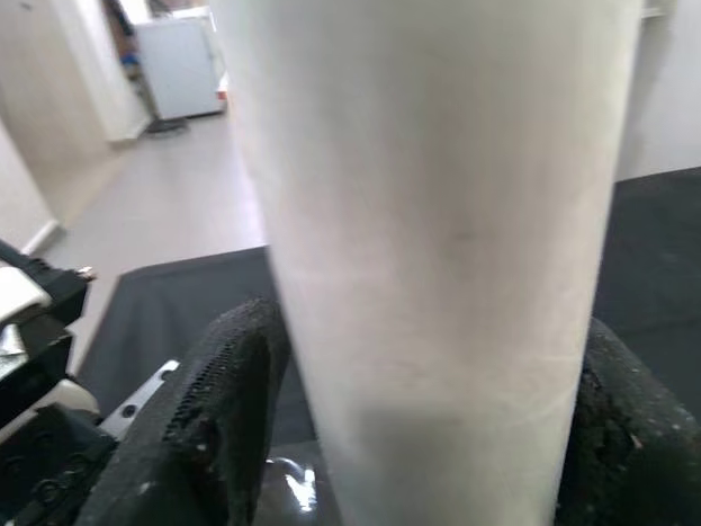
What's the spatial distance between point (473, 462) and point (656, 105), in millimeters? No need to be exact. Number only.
1024
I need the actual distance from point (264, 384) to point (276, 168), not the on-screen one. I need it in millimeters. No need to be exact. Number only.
36
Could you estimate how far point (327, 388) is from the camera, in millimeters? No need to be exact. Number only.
63
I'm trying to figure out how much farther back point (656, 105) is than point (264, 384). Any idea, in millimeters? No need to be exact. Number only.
781
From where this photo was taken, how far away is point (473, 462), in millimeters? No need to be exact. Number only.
60
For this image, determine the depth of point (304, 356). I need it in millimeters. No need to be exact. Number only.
64
